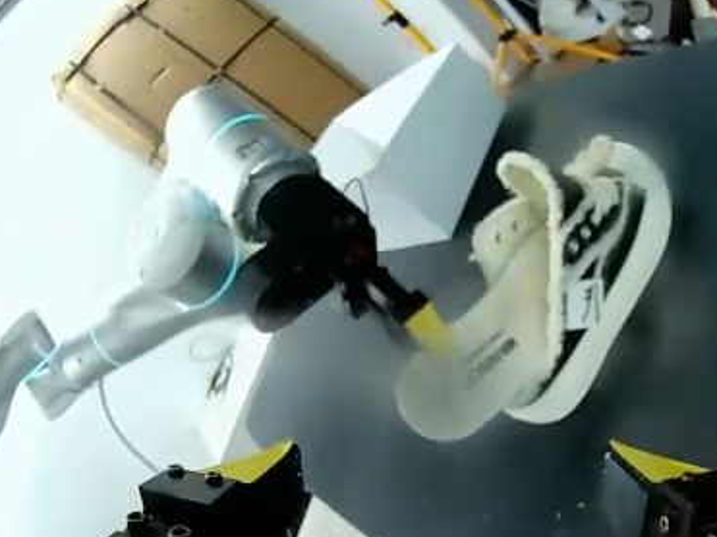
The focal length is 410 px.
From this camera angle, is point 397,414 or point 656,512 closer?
point 656,512

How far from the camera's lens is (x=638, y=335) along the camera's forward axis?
25.0cm

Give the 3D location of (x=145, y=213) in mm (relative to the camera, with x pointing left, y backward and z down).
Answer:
(217, -372, -58)

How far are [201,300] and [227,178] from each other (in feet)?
0.45

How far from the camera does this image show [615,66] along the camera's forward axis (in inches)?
17.77

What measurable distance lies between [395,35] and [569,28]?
3.484 ft

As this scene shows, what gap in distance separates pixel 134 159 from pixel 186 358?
0.78 metres

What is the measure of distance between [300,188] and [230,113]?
0.12 metres

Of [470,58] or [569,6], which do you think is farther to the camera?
[569,6]

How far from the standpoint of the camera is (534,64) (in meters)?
2.04

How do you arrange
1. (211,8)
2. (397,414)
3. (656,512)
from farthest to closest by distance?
(211,8), (397,414), (656,512)

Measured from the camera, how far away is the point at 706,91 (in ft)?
0.98

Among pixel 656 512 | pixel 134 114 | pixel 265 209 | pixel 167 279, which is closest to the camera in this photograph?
pixel 656 512

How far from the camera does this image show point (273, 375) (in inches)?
29.03

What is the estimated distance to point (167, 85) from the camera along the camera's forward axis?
133.0 centimetres

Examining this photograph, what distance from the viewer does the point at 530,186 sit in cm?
27.2

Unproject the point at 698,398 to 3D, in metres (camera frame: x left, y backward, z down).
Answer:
(-0.216, -0.187, 0.083)

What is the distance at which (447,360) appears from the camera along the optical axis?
25.6 centimetres

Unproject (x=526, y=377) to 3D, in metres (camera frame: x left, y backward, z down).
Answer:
(-0.111, -0.250, 0.073)

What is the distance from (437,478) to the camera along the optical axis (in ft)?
1.08

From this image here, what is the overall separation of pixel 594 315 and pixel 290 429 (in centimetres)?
47.7

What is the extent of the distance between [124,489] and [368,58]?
218.1 centimetres

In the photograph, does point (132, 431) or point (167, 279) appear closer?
point (167, 279)
